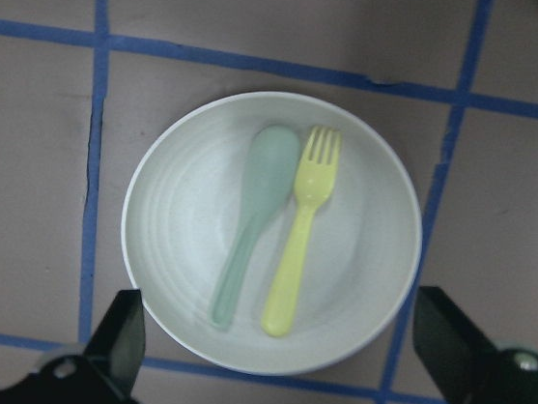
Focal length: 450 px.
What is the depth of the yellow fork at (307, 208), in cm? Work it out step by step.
True size ≈ 15.6 cm
Opposite edges: (276, 335), (328, 127)
Apparent size = √((328 - 276)² + (335 - 127)²) = 214 px
Depth = focal length × true size / apparent size = 450 × 15.6 / 214 = 32.8 cm
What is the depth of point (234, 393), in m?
0.370
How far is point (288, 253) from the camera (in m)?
0.323
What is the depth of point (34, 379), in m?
0.097
